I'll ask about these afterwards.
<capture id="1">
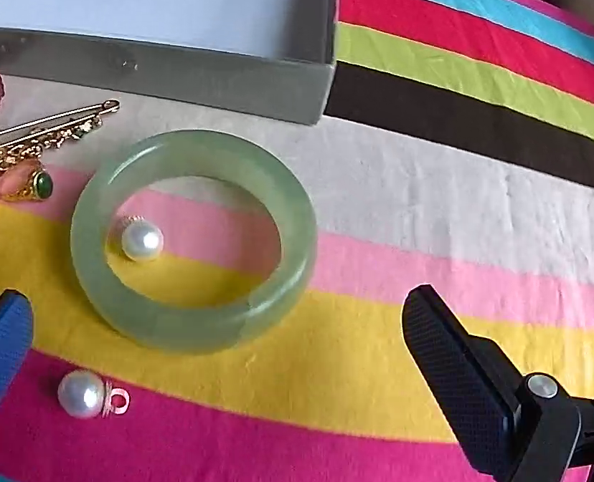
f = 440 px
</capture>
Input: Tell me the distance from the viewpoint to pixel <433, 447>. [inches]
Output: 5.0 inches
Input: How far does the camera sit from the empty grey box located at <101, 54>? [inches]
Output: 6.2 inches
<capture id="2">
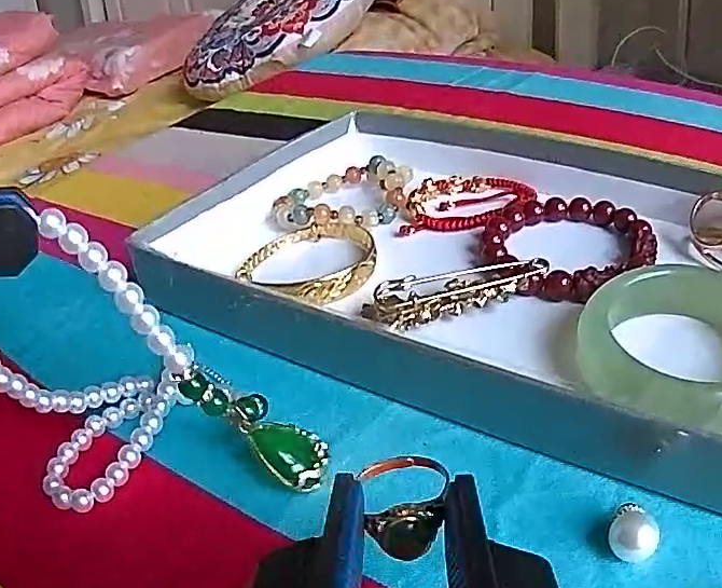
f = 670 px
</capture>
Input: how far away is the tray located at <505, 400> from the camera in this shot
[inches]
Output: 7.4 inches
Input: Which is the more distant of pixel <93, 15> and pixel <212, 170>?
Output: Pixel <93, 15>
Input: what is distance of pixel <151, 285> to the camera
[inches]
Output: 11.0 inches
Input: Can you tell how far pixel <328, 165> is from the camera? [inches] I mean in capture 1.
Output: 6.9 inches
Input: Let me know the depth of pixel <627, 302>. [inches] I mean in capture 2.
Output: 9.0 inches
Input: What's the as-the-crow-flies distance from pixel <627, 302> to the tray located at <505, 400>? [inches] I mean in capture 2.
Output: 2.9 inches
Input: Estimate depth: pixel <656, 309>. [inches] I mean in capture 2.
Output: 9.2 inches
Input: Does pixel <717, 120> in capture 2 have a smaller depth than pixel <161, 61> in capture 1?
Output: No
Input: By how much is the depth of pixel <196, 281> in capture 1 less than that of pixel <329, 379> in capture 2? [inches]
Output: 3.7 inches
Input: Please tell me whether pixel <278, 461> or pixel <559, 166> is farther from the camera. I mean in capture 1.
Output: Pixel <559, 166>
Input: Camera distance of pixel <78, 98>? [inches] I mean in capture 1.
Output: 6.6 inches
